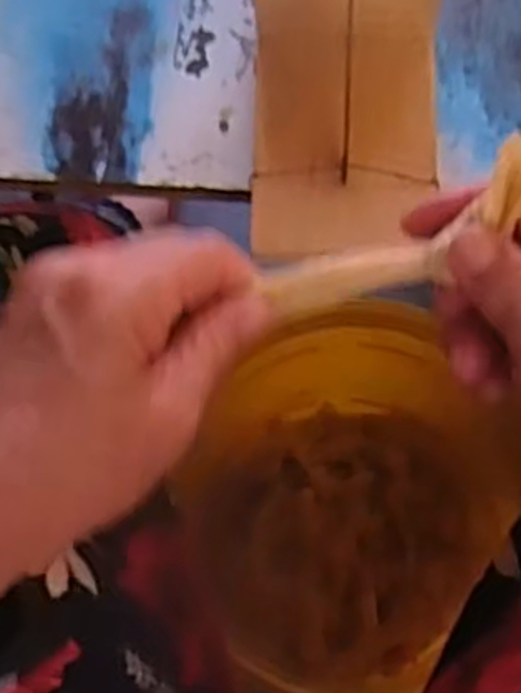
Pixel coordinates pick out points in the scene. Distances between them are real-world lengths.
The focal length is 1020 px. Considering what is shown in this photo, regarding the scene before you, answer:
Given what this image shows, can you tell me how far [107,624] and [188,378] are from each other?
0.184 meters

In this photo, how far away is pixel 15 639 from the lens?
0.340 meters

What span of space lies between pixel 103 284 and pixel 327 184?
137 millimetres

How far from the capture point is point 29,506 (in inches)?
11.41

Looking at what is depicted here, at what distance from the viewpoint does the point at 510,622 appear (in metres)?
0.471

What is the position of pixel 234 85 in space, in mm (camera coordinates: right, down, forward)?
(-11, -111, 433)

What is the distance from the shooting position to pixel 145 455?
30.5 cm

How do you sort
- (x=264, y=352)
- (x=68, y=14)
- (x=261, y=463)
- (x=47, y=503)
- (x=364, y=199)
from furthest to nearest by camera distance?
(x=261, y=463) → (x=264, y=352) → (x=68, y=14) → (x=364, y=199) → (x=47, y=503)

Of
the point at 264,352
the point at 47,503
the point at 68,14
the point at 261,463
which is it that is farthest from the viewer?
the point at 261,463

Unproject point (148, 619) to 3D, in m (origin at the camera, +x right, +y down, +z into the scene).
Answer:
(-0.052, 0.126, 0.473)

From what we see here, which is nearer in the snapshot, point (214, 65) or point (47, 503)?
point (47, 503)

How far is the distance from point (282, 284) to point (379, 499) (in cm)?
52.0

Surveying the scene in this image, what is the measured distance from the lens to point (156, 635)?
1.555 ft

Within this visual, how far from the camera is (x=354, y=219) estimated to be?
401 mm

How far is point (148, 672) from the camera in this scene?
46.1 centimetres

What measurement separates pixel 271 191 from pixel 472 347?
0.112 m

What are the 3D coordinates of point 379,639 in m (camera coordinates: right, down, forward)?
(0.092, 0.226, 0.788)

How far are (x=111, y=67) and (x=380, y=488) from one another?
497mm

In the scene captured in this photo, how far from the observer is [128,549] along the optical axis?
474mm

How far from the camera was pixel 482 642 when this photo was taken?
0.486m

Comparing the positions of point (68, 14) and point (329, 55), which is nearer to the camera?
point (329, 55)

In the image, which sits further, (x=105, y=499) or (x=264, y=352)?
(x=264, y=352)

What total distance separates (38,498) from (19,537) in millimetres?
12
